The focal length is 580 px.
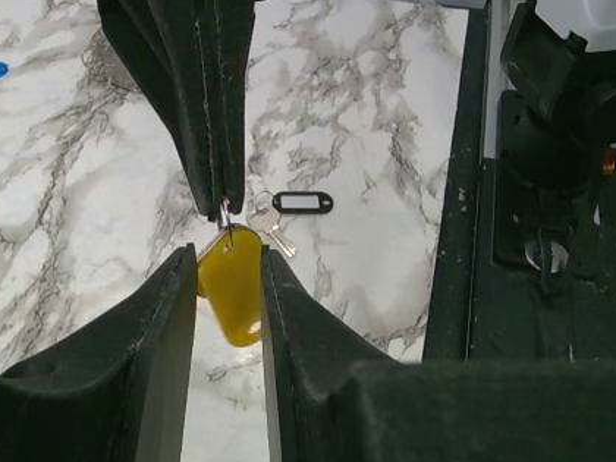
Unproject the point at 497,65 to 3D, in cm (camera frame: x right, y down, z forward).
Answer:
(19.0, -16.7, 58.4)

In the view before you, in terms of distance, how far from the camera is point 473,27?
627 millimetres

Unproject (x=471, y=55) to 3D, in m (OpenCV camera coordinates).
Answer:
(0.167, -0.181, 0.596)

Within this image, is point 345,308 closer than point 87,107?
Yes

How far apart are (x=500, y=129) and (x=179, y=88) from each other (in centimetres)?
42.9

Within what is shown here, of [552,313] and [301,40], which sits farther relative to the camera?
[301,40]

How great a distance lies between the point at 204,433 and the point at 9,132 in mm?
335

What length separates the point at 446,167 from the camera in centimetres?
49.3

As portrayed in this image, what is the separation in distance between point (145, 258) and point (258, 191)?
0.107 m

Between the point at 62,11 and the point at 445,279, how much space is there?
51.9 cm

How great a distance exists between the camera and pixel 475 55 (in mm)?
596

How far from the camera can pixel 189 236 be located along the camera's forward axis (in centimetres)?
43.6

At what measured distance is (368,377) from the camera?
0.113ft

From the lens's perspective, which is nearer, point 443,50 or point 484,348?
point 484,348

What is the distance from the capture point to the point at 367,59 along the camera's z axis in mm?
583

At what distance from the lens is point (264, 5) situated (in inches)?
25.32

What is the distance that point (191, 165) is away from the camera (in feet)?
0.508

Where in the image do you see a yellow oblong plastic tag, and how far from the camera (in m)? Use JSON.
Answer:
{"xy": [233, 299], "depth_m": 0.156}
